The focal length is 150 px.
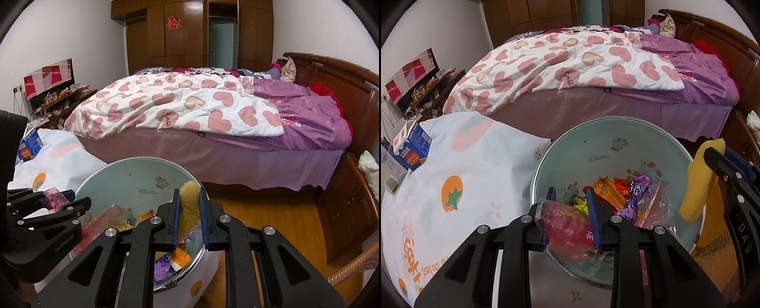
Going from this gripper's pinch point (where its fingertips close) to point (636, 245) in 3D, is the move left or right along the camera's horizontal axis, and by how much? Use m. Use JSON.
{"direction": "right", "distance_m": 0.032}

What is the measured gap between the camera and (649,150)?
225 mm

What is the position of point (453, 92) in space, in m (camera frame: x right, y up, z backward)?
(-0.698, 0.379, -0.595)

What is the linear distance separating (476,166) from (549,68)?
1.851 feet

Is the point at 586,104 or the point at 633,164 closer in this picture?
the point at 633,164

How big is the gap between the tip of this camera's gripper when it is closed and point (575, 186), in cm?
17.4

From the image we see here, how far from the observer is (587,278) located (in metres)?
0.10

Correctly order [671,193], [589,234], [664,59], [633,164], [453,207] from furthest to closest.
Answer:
[664,59] → [633,164] → [671,193] → [453,207] → [589,234]

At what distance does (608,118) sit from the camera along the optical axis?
0.21m

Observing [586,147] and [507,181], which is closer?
[507,181]

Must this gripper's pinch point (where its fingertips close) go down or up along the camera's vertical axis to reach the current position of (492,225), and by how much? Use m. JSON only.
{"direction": "down", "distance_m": 0.036}

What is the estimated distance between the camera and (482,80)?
0.59 m

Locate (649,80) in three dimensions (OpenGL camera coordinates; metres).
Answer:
(0.342, 0.327, -0.503)

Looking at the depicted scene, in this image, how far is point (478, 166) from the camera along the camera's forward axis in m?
0.16

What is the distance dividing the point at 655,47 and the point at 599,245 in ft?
3.97

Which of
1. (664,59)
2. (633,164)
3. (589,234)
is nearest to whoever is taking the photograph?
(589,234)

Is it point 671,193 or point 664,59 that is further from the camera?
point 664,59

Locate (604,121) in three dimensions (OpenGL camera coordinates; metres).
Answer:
(0.051, 0.052, -0.213)

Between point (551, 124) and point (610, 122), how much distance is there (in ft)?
1.69

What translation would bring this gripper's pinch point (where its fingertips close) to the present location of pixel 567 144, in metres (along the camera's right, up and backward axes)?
(-0.004, 0.050, -0.080)

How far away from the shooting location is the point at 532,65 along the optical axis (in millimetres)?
561

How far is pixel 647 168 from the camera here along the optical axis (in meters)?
0.25

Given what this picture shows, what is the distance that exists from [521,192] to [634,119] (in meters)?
0.19

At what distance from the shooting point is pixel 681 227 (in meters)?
0.14

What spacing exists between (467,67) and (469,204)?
133.25 inches

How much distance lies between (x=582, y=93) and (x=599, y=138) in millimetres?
415

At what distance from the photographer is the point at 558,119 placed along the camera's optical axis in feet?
2.21
